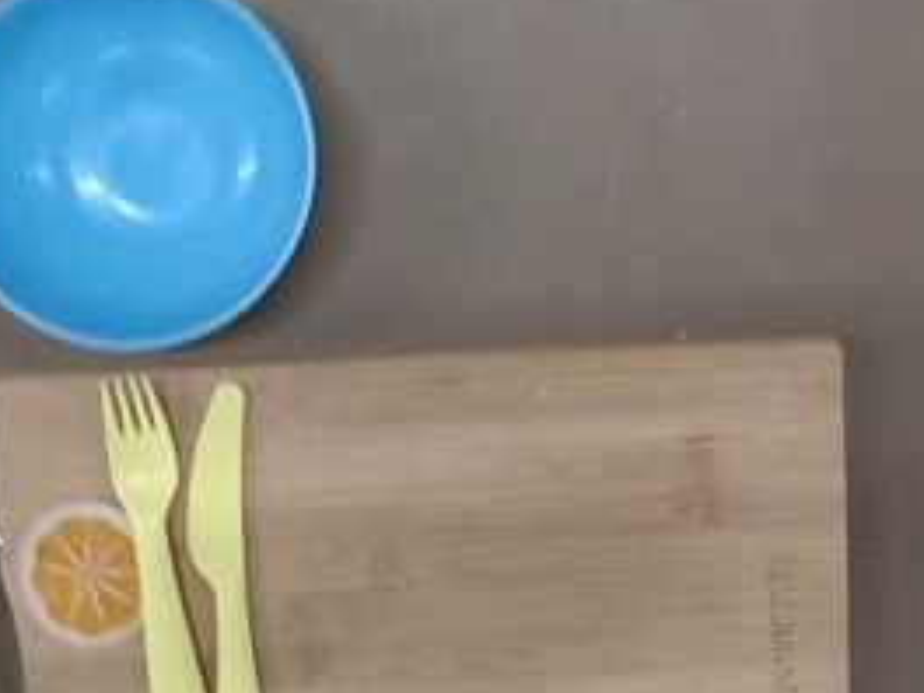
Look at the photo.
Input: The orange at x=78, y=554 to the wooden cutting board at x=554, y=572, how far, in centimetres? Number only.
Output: 18.4
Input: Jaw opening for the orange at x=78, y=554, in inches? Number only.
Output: 1.8
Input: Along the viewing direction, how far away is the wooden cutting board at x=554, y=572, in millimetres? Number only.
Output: 528
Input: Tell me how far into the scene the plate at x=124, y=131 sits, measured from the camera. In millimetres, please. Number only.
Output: 510
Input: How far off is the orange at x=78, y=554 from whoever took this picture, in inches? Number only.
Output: 20.5
